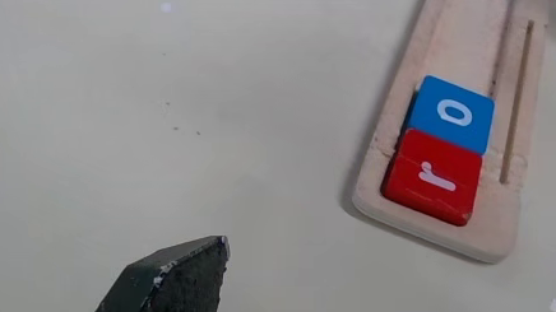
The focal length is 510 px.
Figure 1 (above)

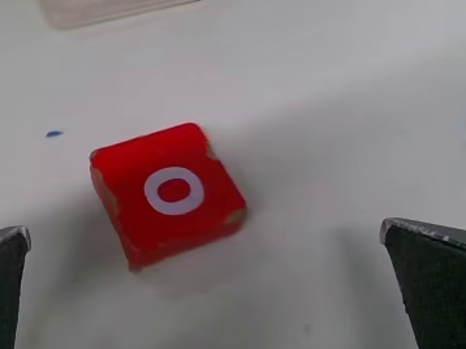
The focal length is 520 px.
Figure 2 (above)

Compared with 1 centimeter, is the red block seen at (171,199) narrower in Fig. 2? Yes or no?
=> No
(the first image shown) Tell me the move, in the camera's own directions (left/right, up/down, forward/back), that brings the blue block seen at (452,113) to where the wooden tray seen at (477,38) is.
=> 1.8 centimeters to the right / 4.1 centimeters up / 3.2 centimeters forward
